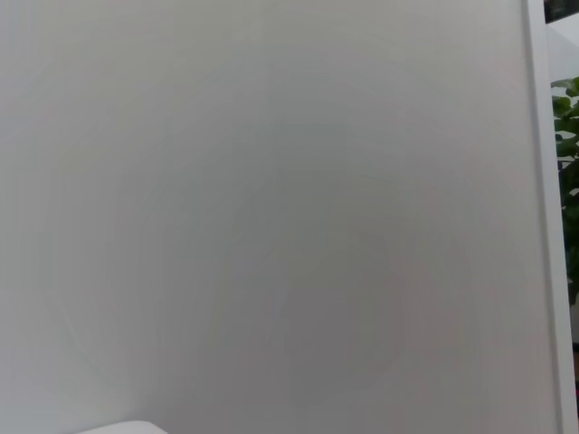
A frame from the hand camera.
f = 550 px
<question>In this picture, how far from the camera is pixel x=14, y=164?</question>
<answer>19.2 inches</answer>
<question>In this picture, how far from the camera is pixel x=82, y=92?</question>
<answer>20.5 inches</answer>
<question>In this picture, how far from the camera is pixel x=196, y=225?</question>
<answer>23.6 inches</answer>
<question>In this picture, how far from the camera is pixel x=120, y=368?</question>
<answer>21.9 inches</answer>
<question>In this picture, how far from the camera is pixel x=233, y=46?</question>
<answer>24.4 inches</answer>
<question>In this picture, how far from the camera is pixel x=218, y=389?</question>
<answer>24.4 inches</answer>
